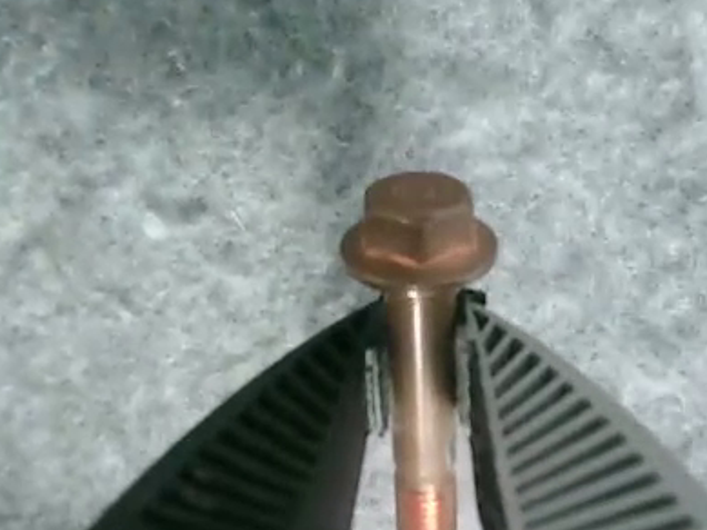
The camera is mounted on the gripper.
### Point (595, 236) vs the copper bolt seen at (418, 247), which is nearer the lens?
The copper bolt seen at (418, 247) is closer.

### Find the distance between point (264, 258) and the camera.
It's 16.7 centimeters away.

### What is the direct line distance between point (682, 438) and the copper bolt seen at (418, 247)?
~10.0 centimeters

